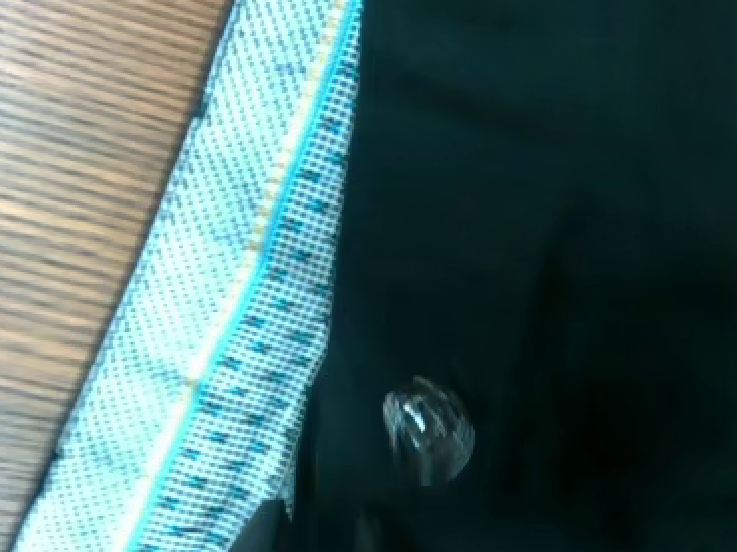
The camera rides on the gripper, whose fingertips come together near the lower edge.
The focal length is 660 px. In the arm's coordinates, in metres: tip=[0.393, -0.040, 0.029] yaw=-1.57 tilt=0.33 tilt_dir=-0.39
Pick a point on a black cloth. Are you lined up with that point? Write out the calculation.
Black cloth: at (657, 248)
Where the gripper would land: (301, 445)
Error right in the image ~ 0.074 m
Error up in the image ~ 0.039 m
Image right, in the arm's axes = (cos(yaw), sin(yaw)) = (cos(-1.57), sin(-1.57)) = (0.001, -1.000)
Image up, in the arm's axes = (-sin(yaw), cos(yaw)) = (1.000, 0.001)
Move = error right * image right + error up * image up = 0.074 * (0.001, -1.000) + 0.039 * (1.000, 0.001) = (0.039, -0.074) m
Goal = tip + move = (0.393, -0.040) + (0.039, -0.074) = (0.432, -0.114) m
Length of the move = sqrt(0.039**2 + (-0.074)**2) = 0.084 m
Lined up (within 0.02 m)? 0.084 >= 0.02, so no
